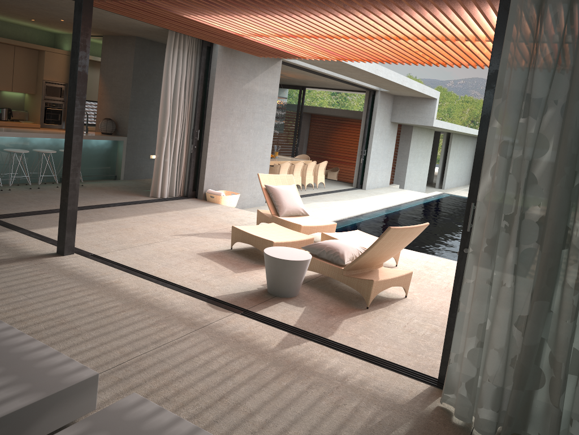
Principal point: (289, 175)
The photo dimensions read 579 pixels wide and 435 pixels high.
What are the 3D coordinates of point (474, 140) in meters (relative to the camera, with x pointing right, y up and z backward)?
(11.53, 2.19, -31.11)

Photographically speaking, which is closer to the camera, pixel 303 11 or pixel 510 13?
pixel 510 13

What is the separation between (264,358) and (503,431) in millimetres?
1541

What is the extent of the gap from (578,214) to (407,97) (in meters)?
15.0

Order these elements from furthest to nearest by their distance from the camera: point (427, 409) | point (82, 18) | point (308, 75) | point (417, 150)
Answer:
point (417, 150) > point (308, 75) > point (82, 18) > point (427, 409)

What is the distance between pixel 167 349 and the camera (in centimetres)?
344

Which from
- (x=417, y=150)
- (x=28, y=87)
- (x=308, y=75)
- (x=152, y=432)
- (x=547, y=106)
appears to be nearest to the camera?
(x=152, y=432)

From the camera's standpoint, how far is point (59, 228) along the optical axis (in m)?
5.15

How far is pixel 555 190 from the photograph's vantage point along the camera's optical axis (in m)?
2.69

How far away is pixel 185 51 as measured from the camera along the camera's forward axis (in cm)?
889

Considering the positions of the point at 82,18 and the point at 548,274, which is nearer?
the point at 548,274

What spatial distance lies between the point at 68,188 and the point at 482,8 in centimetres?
423

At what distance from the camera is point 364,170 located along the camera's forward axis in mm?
16500

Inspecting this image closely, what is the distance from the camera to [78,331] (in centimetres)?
354

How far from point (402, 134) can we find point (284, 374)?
1764cm

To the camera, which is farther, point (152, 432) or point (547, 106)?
point (547, 106)

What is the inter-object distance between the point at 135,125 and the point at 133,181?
118 cm

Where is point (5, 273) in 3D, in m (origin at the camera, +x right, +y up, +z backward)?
(-2.53, -0.87, -4.46)

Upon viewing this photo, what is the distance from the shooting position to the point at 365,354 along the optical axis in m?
3.73

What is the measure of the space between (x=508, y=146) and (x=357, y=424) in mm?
1785

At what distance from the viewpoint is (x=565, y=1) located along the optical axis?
105 inches

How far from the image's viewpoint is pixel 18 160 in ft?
26.7

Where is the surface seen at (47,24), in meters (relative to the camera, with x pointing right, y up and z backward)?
(-4.85, 3.02, -10.02)
